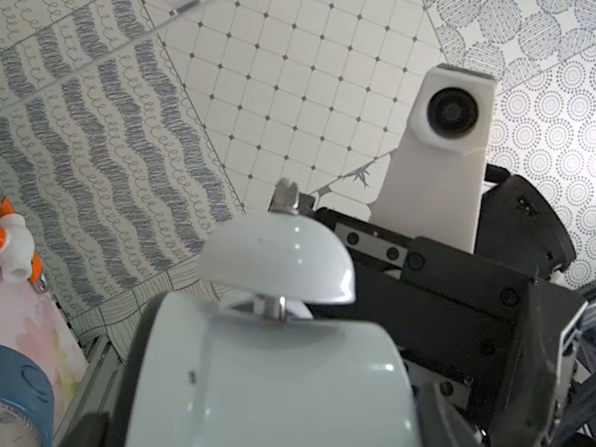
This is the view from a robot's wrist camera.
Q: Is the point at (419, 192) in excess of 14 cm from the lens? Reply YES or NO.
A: YES
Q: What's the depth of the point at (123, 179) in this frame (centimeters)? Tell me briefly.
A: Looking through the camera, the point at (123, 179) is about 72.3 cm away.
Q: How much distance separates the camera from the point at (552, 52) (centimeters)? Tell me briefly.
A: The distance between the lens and the point at (552, 52) is 73.1 cm.
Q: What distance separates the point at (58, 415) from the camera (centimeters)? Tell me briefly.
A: The range from the camera to the point at (58, 415) is 59.9 cm.
